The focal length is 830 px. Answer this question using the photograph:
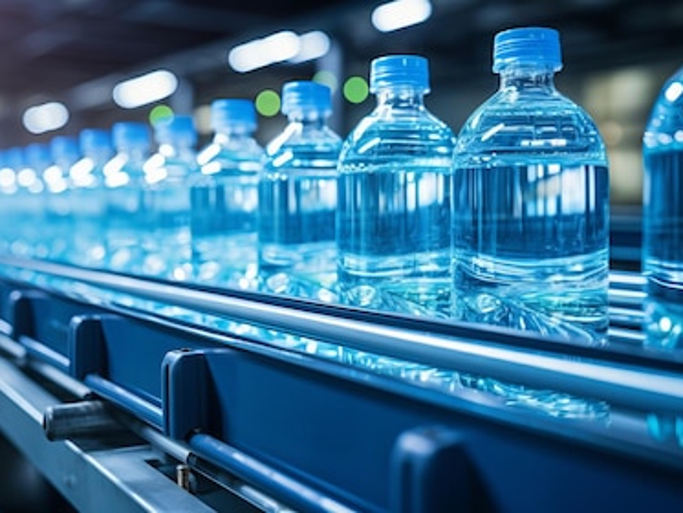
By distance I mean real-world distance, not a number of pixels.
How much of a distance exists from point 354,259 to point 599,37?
5.34 m

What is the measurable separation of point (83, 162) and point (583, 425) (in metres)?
2.02

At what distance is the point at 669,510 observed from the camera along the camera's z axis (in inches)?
16.3

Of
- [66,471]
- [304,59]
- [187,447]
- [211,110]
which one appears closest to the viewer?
[187,447]

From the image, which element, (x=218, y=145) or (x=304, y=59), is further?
(x=304, y=59)

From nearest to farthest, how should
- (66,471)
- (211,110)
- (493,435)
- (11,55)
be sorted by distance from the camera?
(493,435) → (66,471) → (211,110) → (11,55)

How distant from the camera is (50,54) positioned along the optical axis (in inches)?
217

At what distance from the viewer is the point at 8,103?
9244 millimetres

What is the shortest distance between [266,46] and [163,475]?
566 centimetres

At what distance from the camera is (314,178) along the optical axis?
52.8 inches

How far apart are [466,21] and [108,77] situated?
3039 millimetres

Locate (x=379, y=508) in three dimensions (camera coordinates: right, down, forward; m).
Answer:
(0.03, 0.18, 0.59)

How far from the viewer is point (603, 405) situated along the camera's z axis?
546 millimetres

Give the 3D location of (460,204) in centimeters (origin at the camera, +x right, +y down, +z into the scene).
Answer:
(13, -6, 90)

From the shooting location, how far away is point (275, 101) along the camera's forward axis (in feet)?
26.0

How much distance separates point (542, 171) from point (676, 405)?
511 mm

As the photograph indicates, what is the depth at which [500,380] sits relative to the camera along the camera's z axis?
57 centimetres

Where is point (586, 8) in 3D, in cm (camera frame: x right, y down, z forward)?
(163, -165, 560)

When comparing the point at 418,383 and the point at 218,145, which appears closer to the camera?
the point at 418,383

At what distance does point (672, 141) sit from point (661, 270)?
0.12 m

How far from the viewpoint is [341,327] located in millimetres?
705

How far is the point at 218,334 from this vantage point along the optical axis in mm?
823

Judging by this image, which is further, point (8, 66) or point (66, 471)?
point (8, 66)
